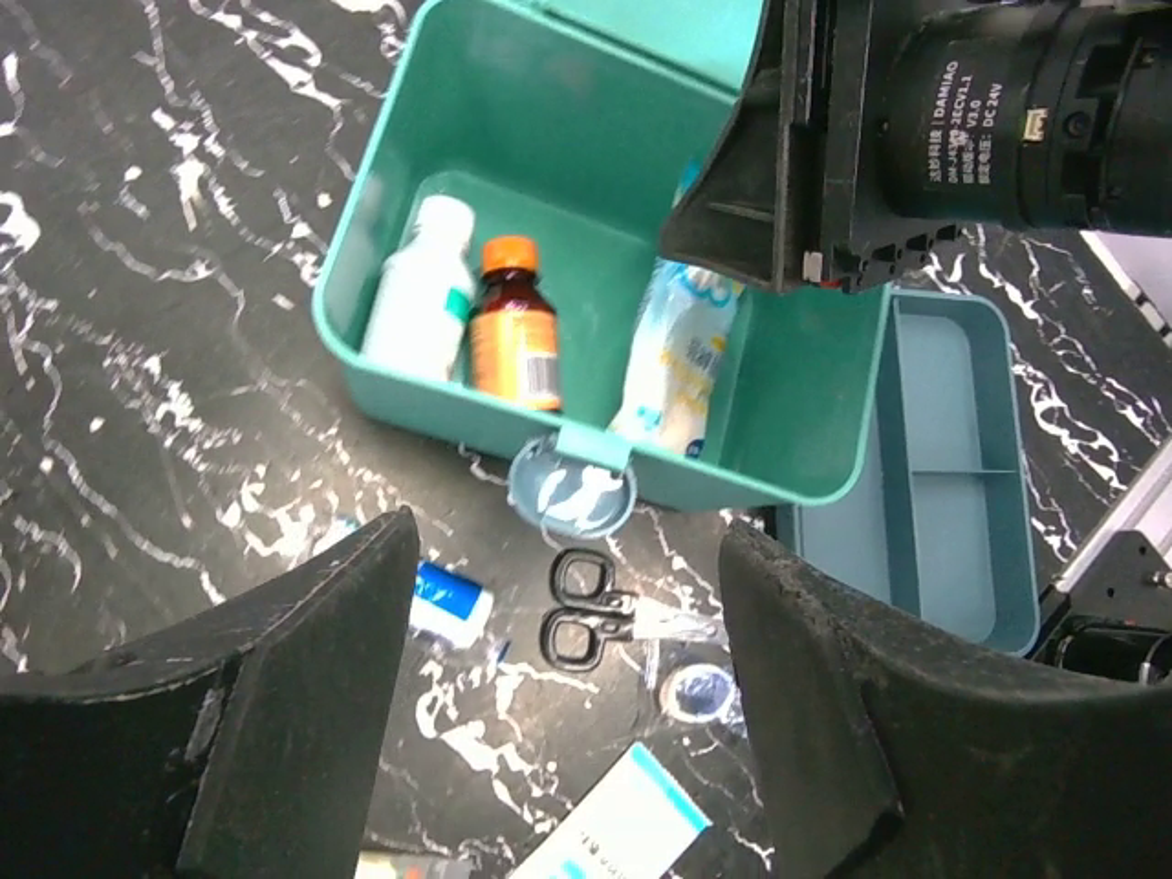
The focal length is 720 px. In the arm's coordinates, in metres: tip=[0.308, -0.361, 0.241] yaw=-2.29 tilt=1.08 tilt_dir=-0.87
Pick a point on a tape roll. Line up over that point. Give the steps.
Tape roll: pixel (696, 691)
Where the gripper would land: (450, 560)
Error right in the image ≈ 0.125 m
Error up in the image ≈ -0.065 m
Image right, in the arm's axes = (cos(yaw), sin(yaw)) = (cos(-2.29), sin(-2.29)) = (-0.659, -0.752)
Image up, in the arm's axes = (-sin(yaw), cos(yaw)) = (0.752, -0.659)
Move = error right · image right + error up · image up = 0.125 · (-0.659, -0.752) + (-0.065) · (0.752, -0.659) = (-0.131, -0.051) m
Goal = tip + move = (0.308, -0.361) + (-0.131, -0.051) = (0.177, -0.412) m
Distance to move = √((-0.131)² + (-0.051)²) = 0.141 m
Already lined up (within 0.02 m)? 0.141 ≥ 0.02, so no
